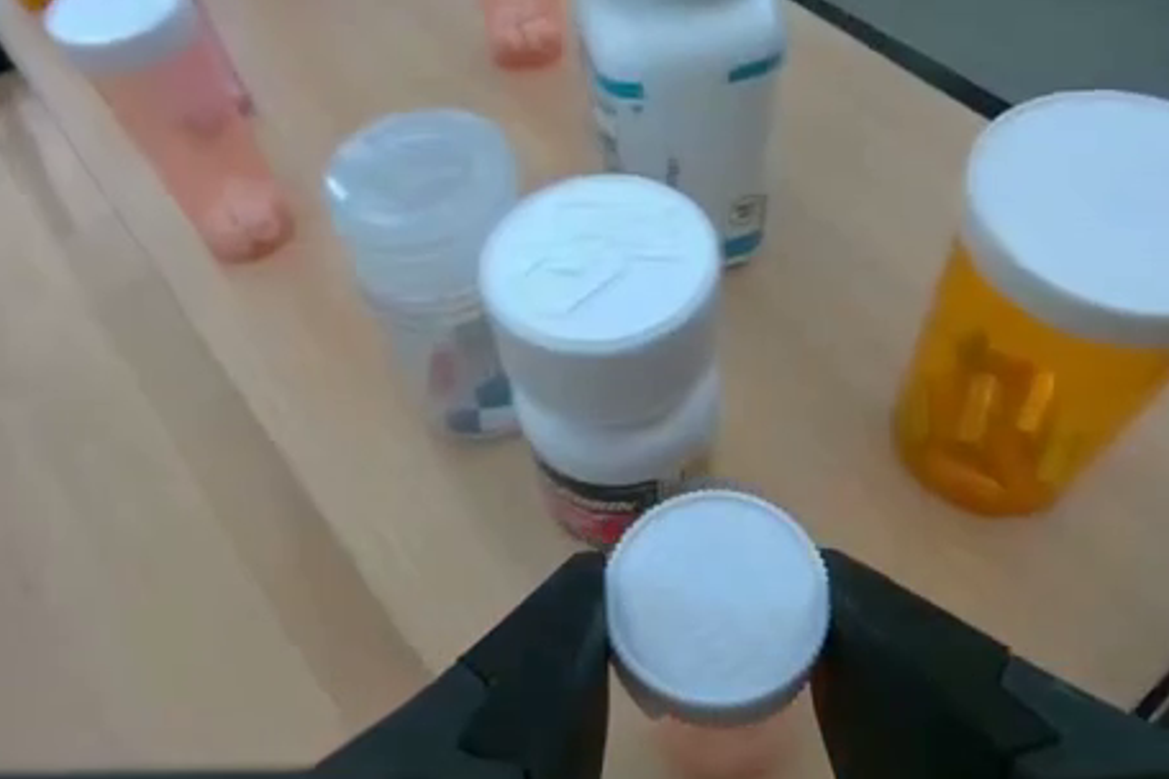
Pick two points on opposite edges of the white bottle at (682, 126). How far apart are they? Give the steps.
Real span ≈ 3.6 cm
Opposite edges: (596, 126), (770, 126)
Span in pixels = 770 - 596 = 174 px
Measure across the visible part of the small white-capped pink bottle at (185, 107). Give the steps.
Real span ≈ 2.6 cm
Opposite edges: (136, 145), (230, 74)
Span in pixels = sqrt((230 - 136)^2 + (145 - 74)^2) = 118 px
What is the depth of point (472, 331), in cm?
14.7
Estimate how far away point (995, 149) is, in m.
0.126
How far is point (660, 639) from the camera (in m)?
0.093
